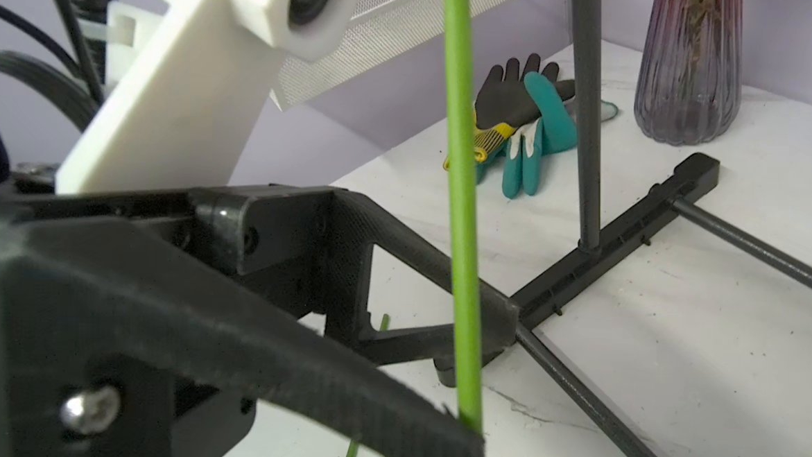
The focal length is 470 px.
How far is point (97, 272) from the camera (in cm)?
6.7
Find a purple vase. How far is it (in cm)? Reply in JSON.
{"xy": [688, 89], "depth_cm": 45.8}
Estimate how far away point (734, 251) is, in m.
0.390
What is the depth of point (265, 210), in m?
0.130
